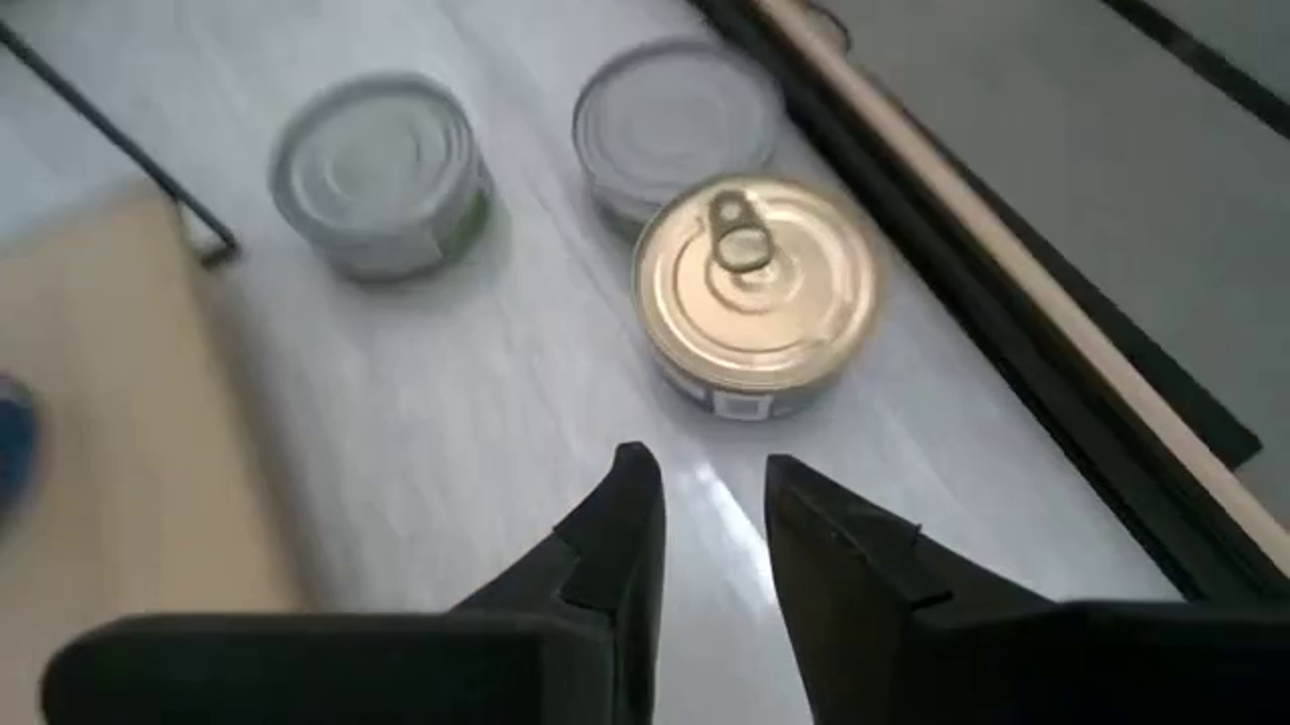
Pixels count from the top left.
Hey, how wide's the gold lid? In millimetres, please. 79 mm.
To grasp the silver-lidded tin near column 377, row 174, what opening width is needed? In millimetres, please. 82 mm.
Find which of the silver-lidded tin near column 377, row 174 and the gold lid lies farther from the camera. The silver-lidded tin.
